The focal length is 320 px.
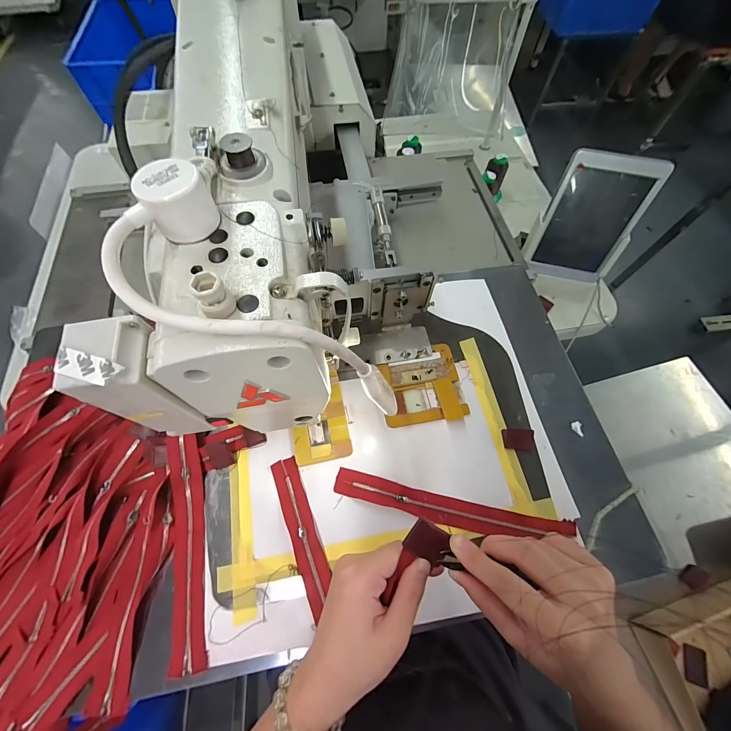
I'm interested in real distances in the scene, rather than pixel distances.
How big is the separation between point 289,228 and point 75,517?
414mm

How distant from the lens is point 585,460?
1.361ft

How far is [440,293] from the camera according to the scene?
0.523 metres

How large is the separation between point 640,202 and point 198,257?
2.215ft

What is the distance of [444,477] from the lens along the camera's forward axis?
1.324 feet

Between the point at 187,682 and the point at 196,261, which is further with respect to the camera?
the point at 187,682

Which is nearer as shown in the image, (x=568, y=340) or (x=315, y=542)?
(x=315, y=542)

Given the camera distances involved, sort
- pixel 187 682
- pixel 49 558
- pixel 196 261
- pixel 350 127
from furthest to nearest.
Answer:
pixel 350 127
pixel 49 558
pixel 187 682
pixel 196 261

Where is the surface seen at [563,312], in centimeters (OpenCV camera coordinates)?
(40.7, -10.8, 65.4)

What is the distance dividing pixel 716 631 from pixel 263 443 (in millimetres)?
854

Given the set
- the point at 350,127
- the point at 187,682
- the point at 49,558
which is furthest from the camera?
the point at 350,127

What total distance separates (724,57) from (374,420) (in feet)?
8.908

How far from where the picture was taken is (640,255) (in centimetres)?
149.3

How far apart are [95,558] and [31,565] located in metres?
0.072

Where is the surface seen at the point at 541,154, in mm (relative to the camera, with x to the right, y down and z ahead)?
(1243, -1484, 2246)

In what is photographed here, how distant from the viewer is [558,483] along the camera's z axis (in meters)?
0.401

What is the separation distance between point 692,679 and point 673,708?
0.067 m

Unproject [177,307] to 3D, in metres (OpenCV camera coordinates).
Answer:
(-0.114, -0.035, 0.194)

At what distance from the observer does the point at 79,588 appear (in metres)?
0.342

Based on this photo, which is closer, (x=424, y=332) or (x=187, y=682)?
(x=187, y=682)

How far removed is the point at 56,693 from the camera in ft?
1.009

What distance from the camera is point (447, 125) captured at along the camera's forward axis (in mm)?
882

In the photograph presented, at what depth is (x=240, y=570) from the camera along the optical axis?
35.4cm
